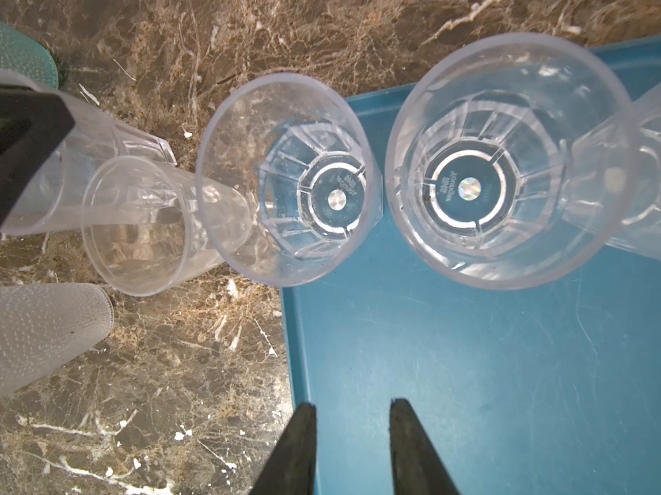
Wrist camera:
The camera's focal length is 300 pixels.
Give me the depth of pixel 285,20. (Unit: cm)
21.8 centimetres
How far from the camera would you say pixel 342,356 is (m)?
0.225 metres
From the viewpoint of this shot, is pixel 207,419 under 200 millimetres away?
No
